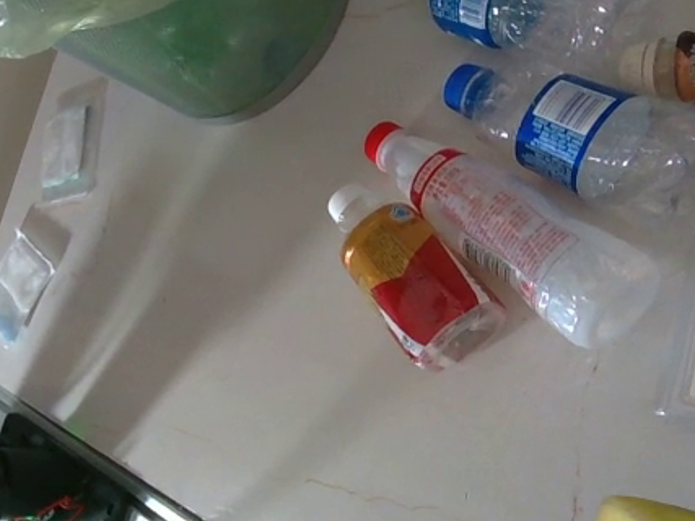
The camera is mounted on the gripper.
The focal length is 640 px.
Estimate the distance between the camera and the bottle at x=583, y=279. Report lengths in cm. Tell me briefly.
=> About 30.7 cm.
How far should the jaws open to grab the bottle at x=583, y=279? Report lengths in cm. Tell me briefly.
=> Roughly 5.1 cm.
